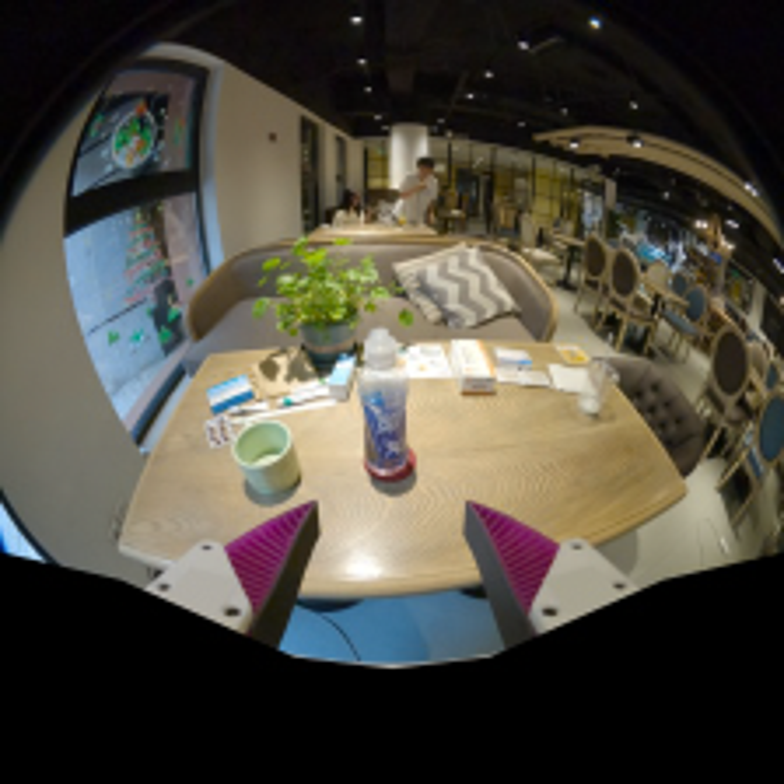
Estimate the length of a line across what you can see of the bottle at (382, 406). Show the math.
True span ~ 5.5 cm
Opposite edges: (363, 408), (405, 404)
Span in pixels = sqrt((405 - 363)**2 + (408 - 404)**2) = 42 px
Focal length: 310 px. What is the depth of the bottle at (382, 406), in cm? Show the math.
Depth = focal length * true span / span in pixels = 310 * 5.5 / 42 = 40.6 cm
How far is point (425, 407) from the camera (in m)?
0.629
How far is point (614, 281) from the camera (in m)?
2.123
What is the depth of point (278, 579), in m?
0.081
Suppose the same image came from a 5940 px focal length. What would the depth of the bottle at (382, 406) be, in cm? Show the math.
Depth = focal length * true span / span in pixels = 5940 * 5.5 / 42 = 777.9 cm
